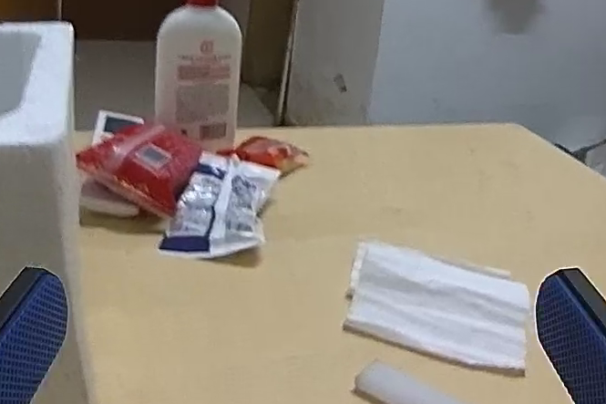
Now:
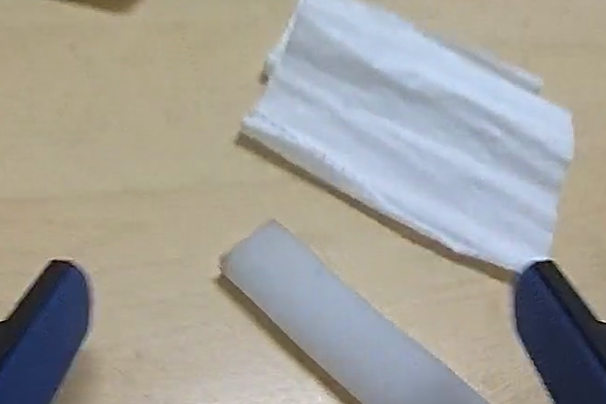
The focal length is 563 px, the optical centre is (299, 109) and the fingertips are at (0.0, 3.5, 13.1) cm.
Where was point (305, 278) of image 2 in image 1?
[401, 382]
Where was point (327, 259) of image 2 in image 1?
[409, 373]
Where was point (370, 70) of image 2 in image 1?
[409, 282]
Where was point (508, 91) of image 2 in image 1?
[489, 281]
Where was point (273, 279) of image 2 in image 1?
[385, 385]
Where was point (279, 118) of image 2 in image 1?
[364, 313]
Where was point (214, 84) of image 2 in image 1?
[321, 302]
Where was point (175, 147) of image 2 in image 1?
[311, 335]
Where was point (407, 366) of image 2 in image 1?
out of view
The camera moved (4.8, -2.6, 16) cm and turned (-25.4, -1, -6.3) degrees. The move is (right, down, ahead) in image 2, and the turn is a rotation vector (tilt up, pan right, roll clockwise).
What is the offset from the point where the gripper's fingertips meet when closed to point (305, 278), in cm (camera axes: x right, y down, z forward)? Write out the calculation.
Match in image 1: (401, 382)
Lens distortion: too large to triangulate
Depth by eye ~ 14.7 cm
Right of the camera ~ 0.2 cm
Down from the camera ~ 4.6 cm
Offset = (right, down, depth) - fingertips = (0.2, 4.6, 14.7) - (0.0, 3.5, 13.1) = (0.2, 1.1, 1.6) cm
Between the fingers? maybe
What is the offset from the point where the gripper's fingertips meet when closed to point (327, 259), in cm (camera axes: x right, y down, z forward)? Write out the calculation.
Match in image 1: (409, 373)
Lens distortion: too large to triangulate
Depth by eye ~ 16.4 cm
Right of the camera = (x - centre x) * depth / focal length = (327 - 299) * 16.4 / 563 = 0.8 cm
Down from the camera = (y - centre y) * depth / focal length = (259 - 109) * 16.4 / 563 = 4.4 cm
Offset = (right, down, depth) - fingertips = (0.8, 4.4, 16.4) - (0.0, 3.5, 13.1) = (0.8, 0.9, 3.3) cm
Between the fingers? no
